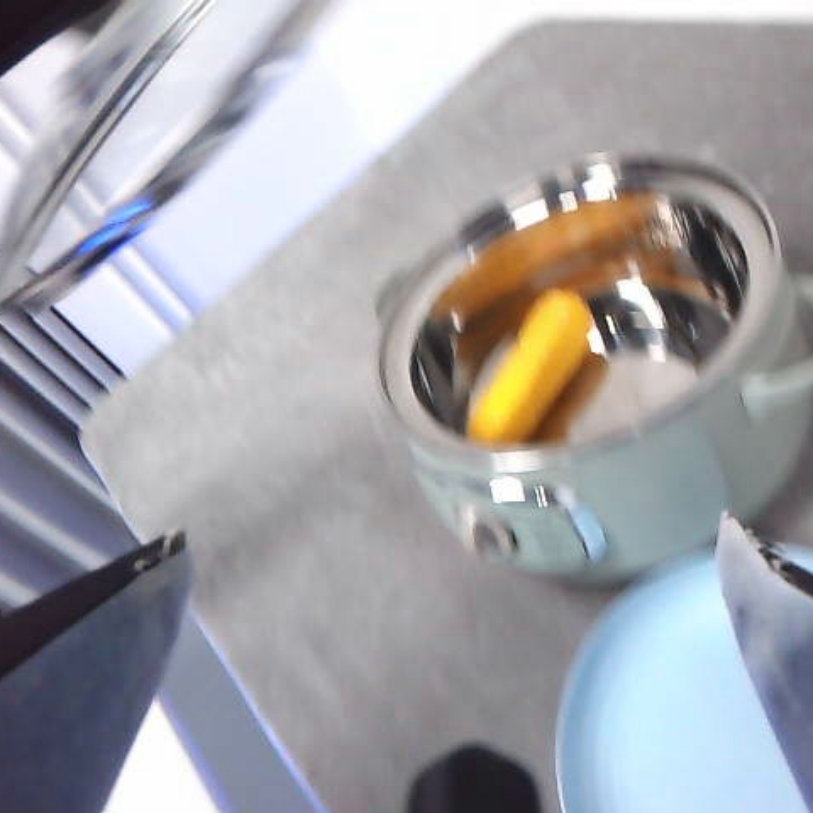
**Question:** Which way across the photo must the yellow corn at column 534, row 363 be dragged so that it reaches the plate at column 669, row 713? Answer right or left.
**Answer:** Right.

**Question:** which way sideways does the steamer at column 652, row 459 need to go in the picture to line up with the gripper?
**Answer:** Left.

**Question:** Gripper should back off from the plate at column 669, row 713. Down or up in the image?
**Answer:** Up.

